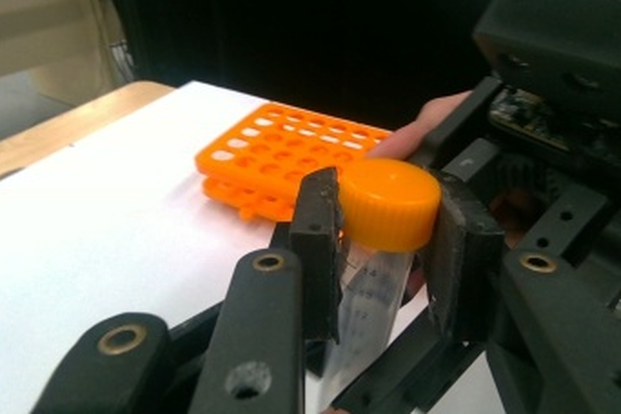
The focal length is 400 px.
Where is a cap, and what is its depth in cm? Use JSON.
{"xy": [389, 193], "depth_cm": 9.1}
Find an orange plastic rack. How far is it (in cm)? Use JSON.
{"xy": [285, 142], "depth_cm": 34.7}
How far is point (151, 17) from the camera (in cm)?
125.8
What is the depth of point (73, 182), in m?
0.360
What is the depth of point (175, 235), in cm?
31.8
